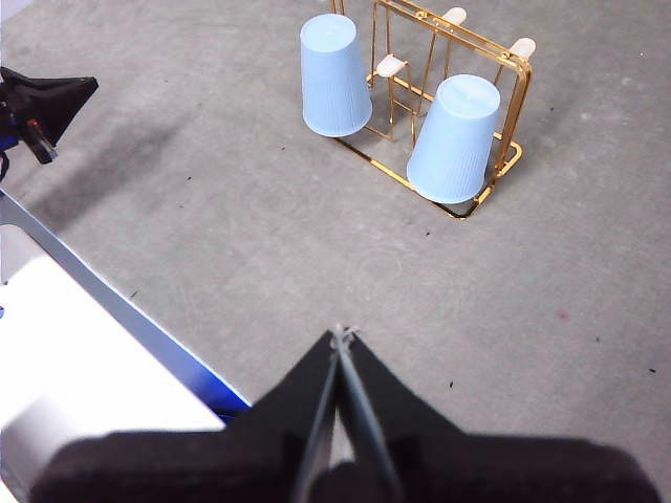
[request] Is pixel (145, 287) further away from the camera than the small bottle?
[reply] Not in the image
[request] Please tell me the depth of pixel (582, 246) as seen from the camera. Answer in m. No need to be exact. Number only.
[reply] 0.50
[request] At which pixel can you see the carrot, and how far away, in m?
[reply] No carrot in view
[request] Where in the image can you see the rack?
[reply] (504, 64)
